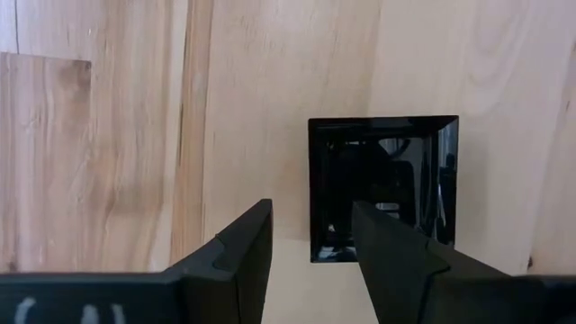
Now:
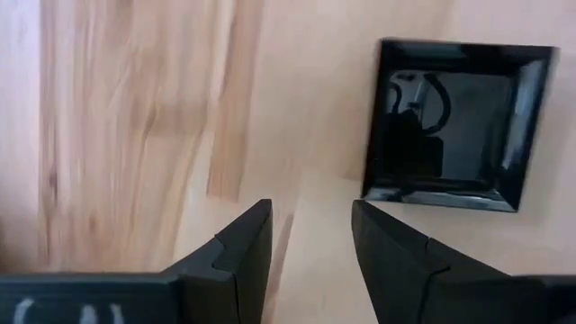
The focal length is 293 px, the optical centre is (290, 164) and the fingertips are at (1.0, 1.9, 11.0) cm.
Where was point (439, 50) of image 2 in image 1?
[362, 124]
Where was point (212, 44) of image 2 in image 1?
[165, 130]
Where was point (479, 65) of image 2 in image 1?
[399, 132]
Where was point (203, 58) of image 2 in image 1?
[157, 143]
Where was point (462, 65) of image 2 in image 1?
[384, 133]
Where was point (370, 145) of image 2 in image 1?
[312, 206]
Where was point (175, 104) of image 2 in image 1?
[134, 186]
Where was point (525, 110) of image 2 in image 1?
[446, 164]
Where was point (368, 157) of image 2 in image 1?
[312, 218]
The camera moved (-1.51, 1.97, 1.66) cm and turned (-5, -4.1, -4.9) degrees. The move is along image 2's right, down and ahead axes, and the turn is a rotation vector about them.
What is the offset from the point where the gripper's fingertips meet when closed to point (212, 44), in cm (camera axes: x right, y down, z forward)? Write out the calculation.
Same point in image 1: (165, 130)
Lens distortion: small
Without the rotation = (165, 130) rotated by (5, 4.1, 4.9) degrees = (192, 95)
Shift in y = 95 - 44 = 51 px
Pixels from centre = 95 - 164 = -69 px
Depth = (focal length · move down - pixels from centre · move ahead) / shift = (293 · 1.97 - (-69) · 1.66) / 51 = (577.21 - (-114.54)) / 51 = 691.75 / 51 = 13.6 cm
Right of the camera = (x - centre x) · depth / focal length = (212 - 290) · 13.6 / 293 = -3.6 cm
Down from the camera = (y - centre y) · depth / focal length = (44 - 164) · 13.6 / 293 = -5.6 cm
From the fingertips = (right, down, depth) - fingertips = (-3.6, -5.6, 13.6) - (1.0, 1.9, 11.0) = (-4.6, -7.5, 2.6) cm
Is that point where the fingertips would close? no
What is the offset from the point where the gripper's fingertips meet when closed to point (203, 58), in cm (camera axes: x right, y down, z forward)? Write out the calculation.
Same point in image 1: (157, 143)
Lens distortion: small
Without the rotation = (157, 143) rotated by (5, 4.1, 4.9) degrees = (183, 108)
Shift in y = 108 - 58 = 50 px
Pixels from centre = 108 - 164 = -56 px
Depth = (focal length · move down - pixels from centre · move ahead) / shift = (293 · 1.97 - (-56) · 1.66) / 50 = (577.21 - (-92.96)) / 50 = 670.17 / 50 = 13.4 cm
Right of the camera = (x - centre x) · depth / focal length = (203 - 290) · 13.4 / 293 = -4.0 cm
Down from the camera = (y - centre y) · depth / focal length = (58 - 164) · 13.4 / 293 = -4.8 cm
From the fingertips = (right, down, depth) - fingertips = (-4.0, -4.8, 13.4) - (1.0, 1.9, 11.0) = (-5.0, -6.7, 2.4) cm
Is that point where the fingertips would close? no
